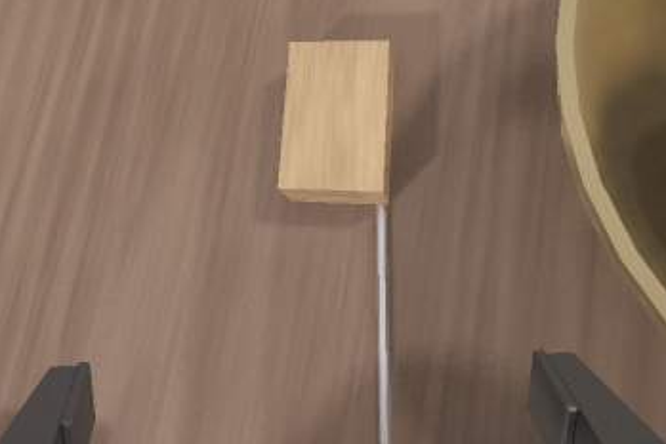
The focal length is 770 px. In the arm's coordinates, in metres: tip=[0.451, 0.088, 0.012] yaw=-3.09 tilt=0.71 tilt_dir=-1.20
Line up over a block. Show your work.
Block: pixel (338, 122)
Going straight down, the gripper lands at: (368, 377)
Gap right in the image ≈ -0.002 m
Gap up in the image ≈ 0.065 m
Image right, in the arm's axes = (cos(yaw), sin(yaw)) = (cos(-3.09), sin(-3.09)) = (-0.999, -0.052)
Image up, in the arm's axes = (-sin(yaw), cos(yaw)) = (0.052, -0.999)
Move = gap right × image right + gap up × image up = -0.002 × (-0.999, -0.052) + 0.065 × (0.052, -0.999) = (0.005, -0.065) m
Goal = tip + move = (0.451, 0.088) + (0.005, -0.065) = (0.456, 0.023) m
Distance to move = √(0.005² + (-0.065)²) = 0.065 m
Lined up before moving (within 0.02 m)? 0.065 ≥ 0.02, so no
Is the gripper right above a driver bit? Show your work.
Driver bit: pixel (382, 340)
Going straight down, the gripper lands at: (368, 377)
Gap right in the image ≈ 0.004 m
Gap up in the image ≈ 0.009 m
Image right, in the arm's axes = (cos(yaw), sin(yaw)) = (cos(-3.09), sin(-3.09)) = (-0.999, -0.052)
Image up, in the arm's axes = (-sin(yaw), cos(yaw)) = (0.052, -0.999)
Move = gap right × image right + gap up × image up = 0.004 × (-0.999, -0.052) + 0.009 × (0.052, -0.999) = (-0.004, -0.009) m
Goal = tip + move = (0.451, 0.088) + (-0.004, -0.009) = (0.447, 0.079) m
Distance to move = √((-0.004)² + (-0.009)²) = 0.010 m
Lined up (within 0.02 m)? 0.010 < 0.02, so yes
